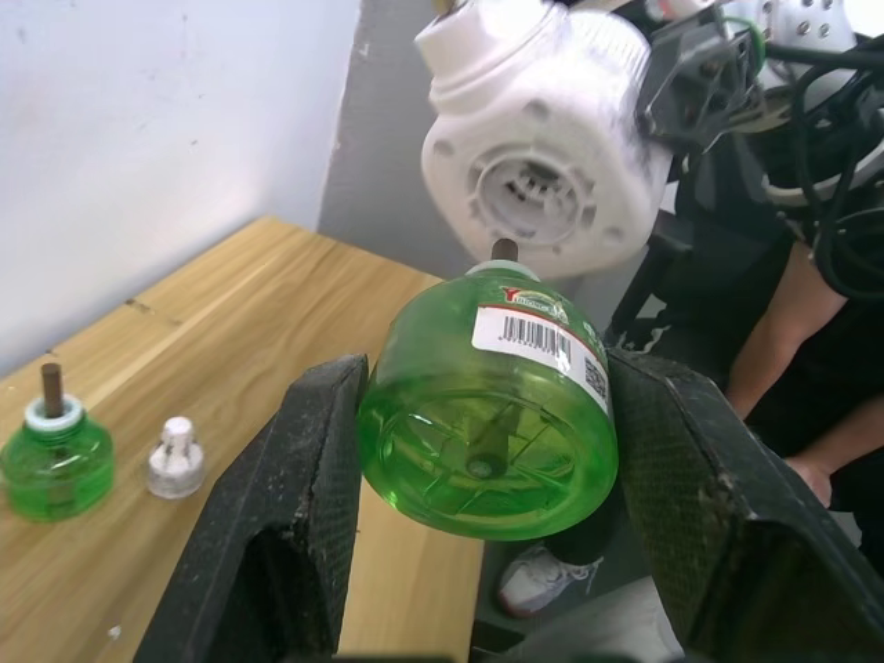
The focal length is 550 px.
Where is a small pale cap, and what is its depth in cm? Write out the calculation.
Location: (174, 460)
Edge pixels: (175, 417), (175, 499)
Size in the image = 499 - 417 = 82 px
Physical size ≈ 4.3 cm
Depth = focal length × physical size / size in the image = 550 × 4.3 / 82 = 28.8 cm
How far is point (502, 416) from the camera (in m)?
0.082
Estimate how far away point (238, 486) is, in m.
0.064
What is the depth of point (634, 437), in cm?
8.5
